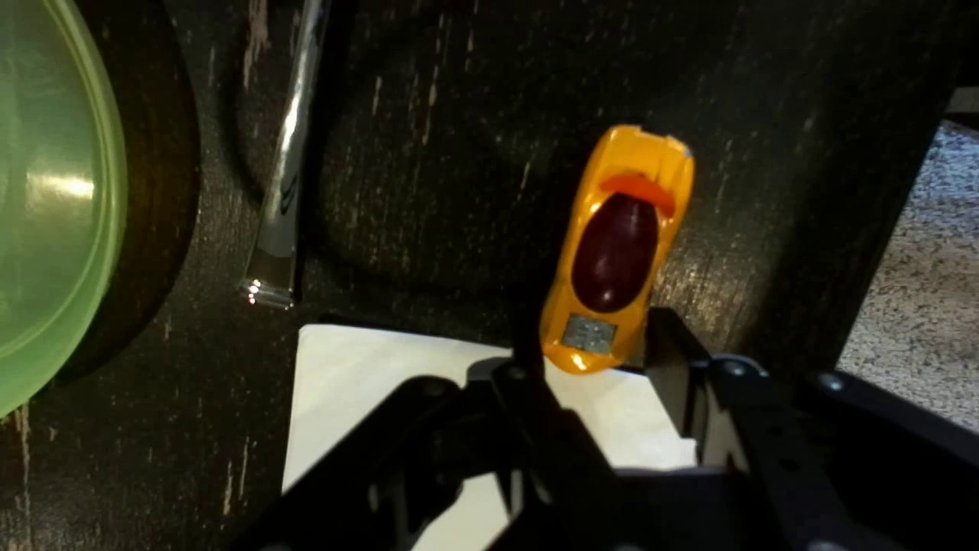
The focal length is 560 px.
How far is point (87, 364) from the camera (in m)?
0.18
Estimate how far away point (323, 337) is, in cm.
17.8
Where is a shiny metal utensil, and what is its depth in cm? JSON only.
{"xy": [280, 200], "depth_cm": 16.3}
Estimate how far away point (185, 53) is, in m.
0.15
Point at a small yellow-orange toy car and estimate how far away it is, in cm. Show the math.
Pixel: (615, 252)
Endpoints: (577, 373), (652, 134)
Size in pixels = √((652 - 577)² + (373 - 134)²) = 250 px
True size ≈ 6.6 cm
Distance from the camera = focal length · true size / size in pixels = 560 · 6.6 / 250 = 14.8 cm
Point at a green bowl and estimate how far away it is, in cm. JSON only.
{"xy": [53, 214], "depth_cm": 16.4}
